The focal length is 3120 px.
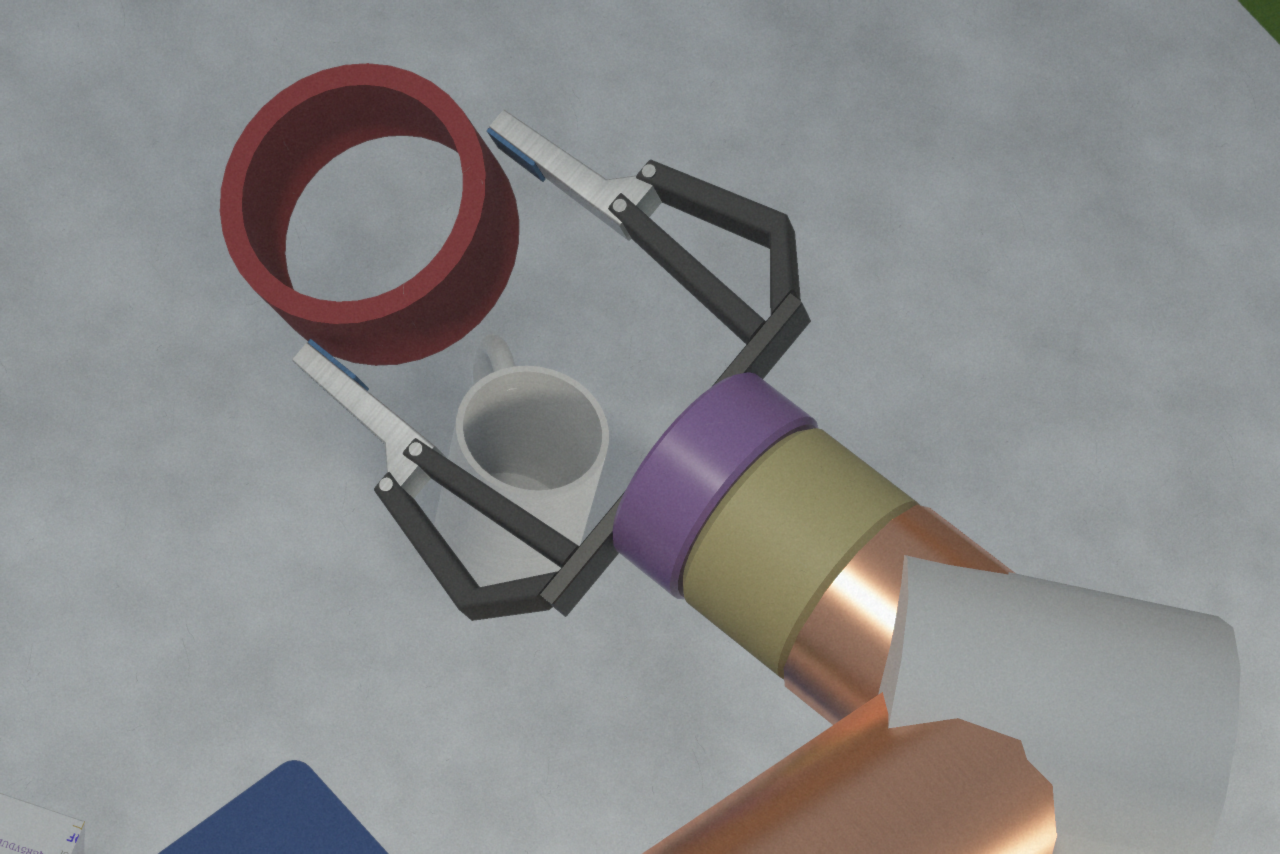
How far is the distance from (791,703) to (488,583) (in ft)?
0.47

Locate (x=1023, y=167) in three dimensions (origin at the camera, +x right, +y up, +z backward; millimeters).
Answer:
(192, 130, -1564)

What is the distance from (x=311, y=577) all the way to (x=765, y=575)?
0.45 meters

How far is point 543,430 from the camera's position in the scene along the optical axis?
1.38 meters

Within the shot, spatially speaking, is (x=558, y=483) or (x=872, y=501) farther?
(x=558, y=483)

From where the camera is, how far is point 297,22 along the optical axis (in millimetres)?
1539

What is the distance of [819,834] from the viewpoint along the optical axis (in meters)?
0.88

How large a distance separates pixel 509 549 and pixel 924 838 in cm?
48.1

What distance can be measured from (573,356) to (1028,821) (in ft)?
1.91

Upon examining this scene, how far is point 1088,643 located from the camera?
3.052 feet

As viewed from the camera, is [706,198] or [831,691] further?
[706,198]

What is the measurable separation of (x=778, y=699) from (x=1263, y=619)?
0.24 m

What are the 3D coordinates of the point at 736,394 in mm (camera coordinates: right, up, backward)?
(30, 10, -984)

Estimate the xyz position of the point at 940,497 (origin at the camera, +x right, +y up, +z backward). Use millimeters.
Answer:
(140, -33, -1449)

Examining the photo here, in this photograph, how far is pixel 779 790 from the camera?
89.4 cm

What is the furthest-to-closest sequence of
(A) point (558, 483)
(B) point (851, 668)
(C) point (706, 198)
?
(A) point (558, 483)
(C) point (706, 198)
(B) point (851, 668)

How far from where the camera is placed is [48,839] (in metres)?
1.20

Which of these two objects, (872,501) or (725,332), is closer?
(872,501)

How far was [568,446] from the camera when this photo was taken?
137.8 cm

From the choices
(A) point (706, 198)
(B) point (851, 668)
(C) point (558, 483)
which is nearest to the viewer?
(B) point (851, 668)

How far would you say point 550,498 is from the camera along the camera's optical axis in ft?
4.31

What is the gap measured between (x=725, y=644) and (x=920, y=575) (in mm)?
454

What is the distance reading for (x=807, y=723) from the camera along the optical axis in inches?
54.09
